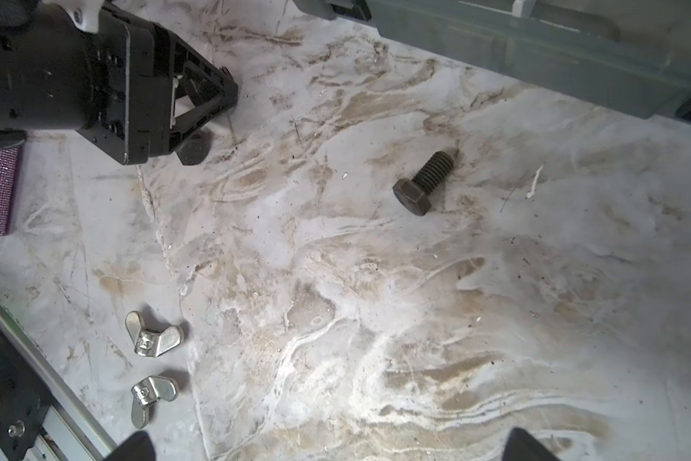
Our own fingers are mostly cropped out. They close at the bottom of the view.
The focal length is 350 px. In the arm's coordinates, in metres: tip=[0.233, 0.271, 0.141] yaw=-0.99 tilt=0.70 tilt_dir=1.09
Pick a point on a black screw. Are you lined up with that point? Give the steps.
Black screw: pixel (412, 191)
Spot straight below the gripper: (411, 367)
Gap right in the image ≈ 0.008 m
Gap up in the image ≈ 0.093 m
Image right, in the arm's axes = (cos(yaw), sin(yaw)) = (cos(-0.99), sin(-0.99)) = (0.549, -0.836)
Image up, in the arm's axes = (-sin(yaw), cos(yaw)) = (0.836, 0.549)
Move = gap right × image right + gap up × image up = 0.008 × (0.549, -0.836) + 0.093 × (0.836, 0.549) = (0.082, 0.044) m
New position = tip + move = (0.233, 0.271) + (0.082, 0.044) = (0.315, 0.315) m
Length of the move = √(0.082² + 0.044²) = 0.093 m
Lined up (within 0.02 m)? 0.093 ≥ 0.02, so no
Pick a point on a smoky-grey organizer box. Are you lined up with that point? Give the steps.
Smoky-grey organizer box: pixel (686, 27)
Spot straight below the gripper: (411, 367)
Gap right in the image ≈ 0.138 m
Gap up in the image ≈ 0.162 m
Image right, in the arm's axes = (cos(yaw), sin(yaw)) = (cos(-0.99), sin(-0.99)) = (0.549, -0.836)
Image up, in the arm's axes = (-sin(yaw), cos(yaw)) = (0.836, 0.549)
Move = gap right × image right + gap up × image up = 0.138 × (0.549, -0.836) + 0.162 × (0.836, 0.549) = (0.211, -0.026) m
New position = tip + move = (0.233, 0.271) + (0.211, -0.026) = (0.444, 0.245) m
Length of the move = √(0.211² + (-0.026)²) = 0.213 m
Lined up (within 0.02 m)? 0.213 ≥ 0.02, so no
